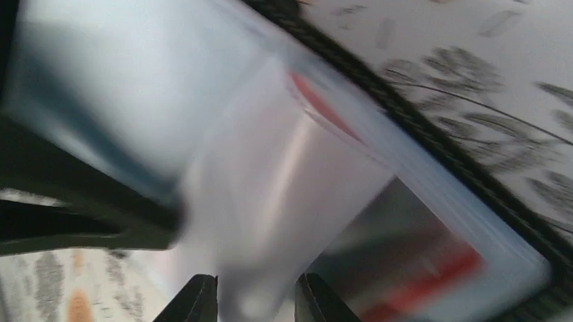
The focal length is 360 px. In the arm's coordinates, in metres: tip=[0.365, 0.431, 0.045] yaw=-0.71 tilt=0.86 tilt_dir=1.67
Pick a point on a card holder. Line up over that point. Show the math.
Card holder: at (486, 202)
Going straight down, the gripper lands at: (304, 279)
Offset right in the picture ≈ 0.048 m
Offset up in the picture ≈ 0.023 m
Picture right, in the arm's axes = (cos(yaw), sin(yaw)) = (cos(-0.71), sin(-0.71)) = (0.758, -0.652)
Picture up, in the arm's axes = (-sin(yaw), cos(yaw)) = (0.652, 0.758)
Move = offset right × picture right + offset up × picture up = 0.048 × (0.758, -0.652) + 0.023 × (0.652, 0.758) = (0.051, -0.014) m
Goal = tip + move = (0.365, 0.431) + (0.051, -0.014) = (0.416, 0.417) m
Distance to move = √(0.051² + (-0.014)²) = 0.053 m
Lined up before the move (within 0.02 m)? 0.053 ≥ 0.02, so no
